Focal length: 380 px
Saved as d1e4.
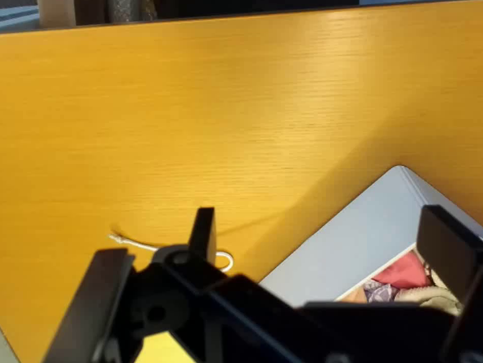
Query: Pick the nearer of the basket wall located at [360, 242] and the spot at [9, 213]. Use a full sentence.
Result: Of the basket wall located at [360, 242] and the spot at [9, 213], the lower depth value goes to the basket wall located at [360, 242].
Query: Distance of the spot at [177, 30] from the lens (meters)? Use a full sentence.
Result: In camera coordinates, the spot at [177, 30] has a depth of 0.455 m.
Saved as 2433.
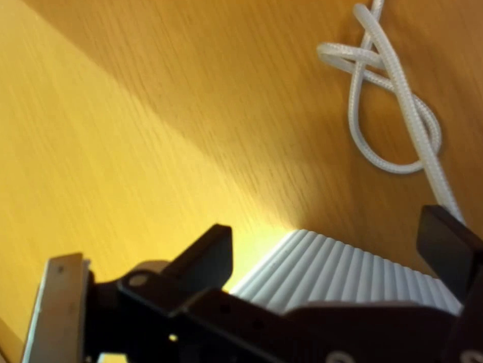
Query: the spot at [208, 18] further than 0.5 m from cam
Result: no
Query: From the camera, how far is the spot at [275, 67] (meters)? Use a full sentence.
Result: The spot at [275, 67] lies at roughly 0.257 m from the camera.
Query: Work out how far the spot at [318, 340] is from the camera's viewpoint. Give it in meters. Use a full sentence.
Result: The spot at [318, 340] has a depth from the camera of 0.075 m.
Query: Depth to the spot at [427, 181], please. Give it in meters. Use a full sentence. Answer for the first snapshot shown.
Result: Seen from the camera, the spot at [427, 181] lies at a depth of 0.523 m.
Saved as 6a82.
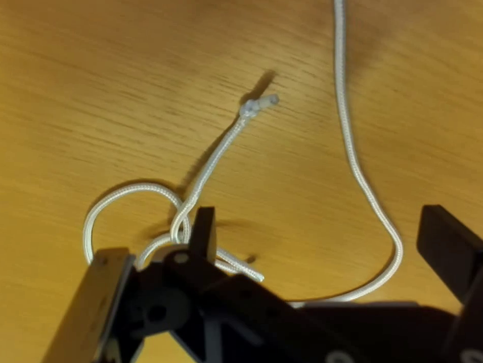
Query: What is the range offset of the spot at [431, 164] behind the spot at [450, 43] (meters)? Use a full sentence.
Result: The difference in camera distance, the spot at [431, 164] minus the spot at [450, 43], is 0.045 m.
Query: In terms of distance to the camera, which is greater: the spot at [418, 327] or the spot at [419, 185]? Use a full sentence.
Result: Between the spot at [419, 185] and the spot at [418, 327], the one that lies farther from the camera is the spot at [419, 185].
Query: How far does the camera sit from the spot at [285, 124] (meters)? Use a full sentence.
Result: The photo places the spot at [285, 124] at a depth of 0.240 m.
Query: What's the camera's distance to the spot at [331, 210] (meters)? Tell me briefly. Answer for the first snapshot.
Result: The spot at [331, 210] is at a depth of 0.564 m.
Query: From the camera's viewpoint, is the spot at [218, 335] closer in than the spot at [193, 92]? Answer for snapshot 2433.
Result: yes
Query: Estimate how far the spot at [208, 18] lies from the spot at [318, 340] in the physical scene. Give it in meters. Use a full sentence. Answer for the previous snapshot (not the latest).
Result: Between the spot at [318, 340] and the spot at [208, 18], the distance is 0.247 m.
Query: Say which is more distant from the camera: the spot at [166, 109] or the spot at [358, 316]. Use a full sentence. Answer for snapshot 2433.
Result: Between the spot at [166, 109] and the spot at [358, 316], the greater distance from the camera belongs to the spot at [166, 109].
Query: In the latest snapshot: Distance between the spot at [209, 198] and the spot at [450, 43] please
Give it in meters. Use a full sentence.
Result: The straight-line distance between the spot at [209, 198] and the spot at [450, 43] is 0.180 m.
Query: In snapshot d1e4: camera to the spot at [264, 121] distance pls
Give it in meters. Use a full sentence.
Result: The z-distance from the camera to the spot at [264, 121] is 0.502 m.
